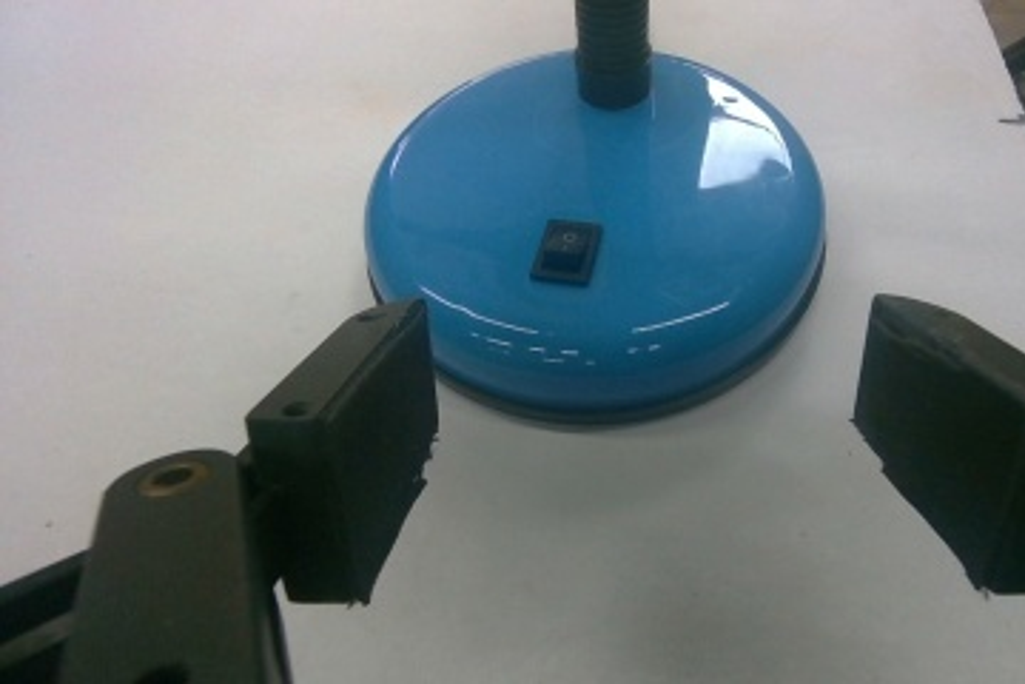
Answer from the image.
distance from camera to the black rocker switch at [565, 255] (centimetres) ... 16.4
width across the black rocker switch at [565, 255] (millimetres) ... 15
